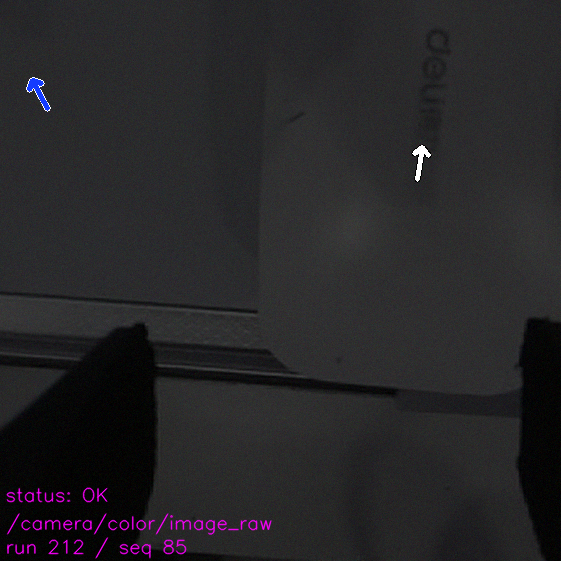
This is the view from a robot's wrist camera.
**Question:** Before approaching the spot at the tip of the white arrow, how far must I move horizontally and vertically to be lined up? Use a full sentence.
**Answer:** The in-plane displacement between the gripper axis and the spot at the tip of the white arrow amounts to 0.7 inches right and 0.7 inches up.

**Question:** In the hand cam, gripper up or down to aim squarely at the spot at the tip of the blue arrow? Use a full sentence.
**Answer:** Per the wrist feed, pointing the jaws at the spot at the tip of the blue arrow needs a move up.

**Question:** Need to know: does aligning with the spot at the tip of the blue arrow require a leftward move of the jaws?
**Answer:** Yes.

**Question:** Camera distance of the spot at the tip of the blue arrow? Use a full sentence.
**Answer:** Looking through the camera, the spot at the tip of the blue arrow is about 7.6 inches away.

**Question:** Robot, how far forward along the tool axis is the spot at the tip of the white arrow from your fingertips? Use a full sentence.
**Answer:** In the pointing direction, the distance still to close between the jaws and the spot at the tip of the white arrow is 1.9 inches.

